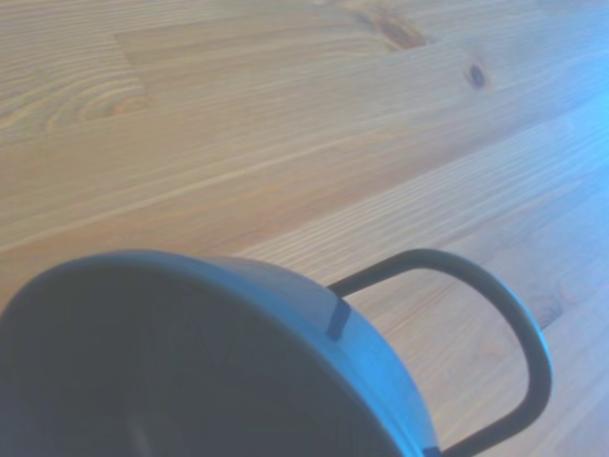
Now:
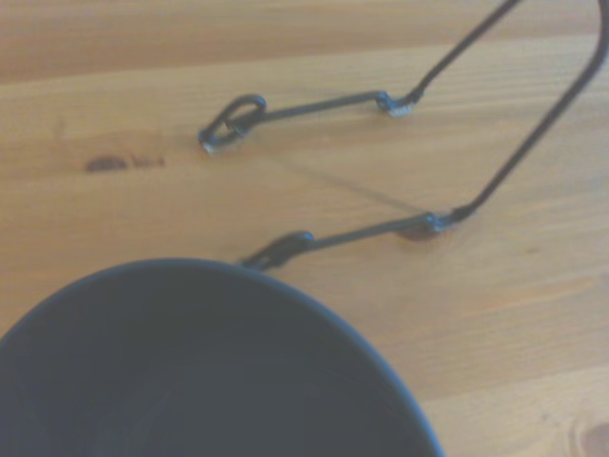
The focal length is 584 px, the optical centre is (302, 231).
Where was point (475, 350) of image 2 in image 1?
out of view
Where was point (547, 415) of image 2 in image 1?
out of view
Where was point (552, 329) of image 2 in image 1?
out of view
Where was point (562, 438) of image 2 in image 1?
out of view
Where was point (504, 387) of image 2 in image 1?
out of view
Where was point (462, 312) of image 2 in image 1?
out of view
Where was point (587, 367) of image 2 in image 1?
out of view
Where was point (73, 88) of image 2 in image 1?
out of view
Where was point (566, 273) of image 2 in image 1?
out of view
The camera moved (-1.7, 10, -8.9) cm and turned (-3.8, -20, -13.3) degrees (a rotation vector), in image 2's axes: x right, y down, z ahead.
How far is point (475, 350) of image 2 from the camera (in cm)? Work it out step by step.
Same point in image 1: out of view, so can't triangulate
Estimated depth ≈ 28.9 cm
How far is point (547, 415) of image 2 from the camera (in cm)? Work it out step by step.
Same point in image 1: out of view, so can't triangulate
Estimated depth ≈ 28.4 cm
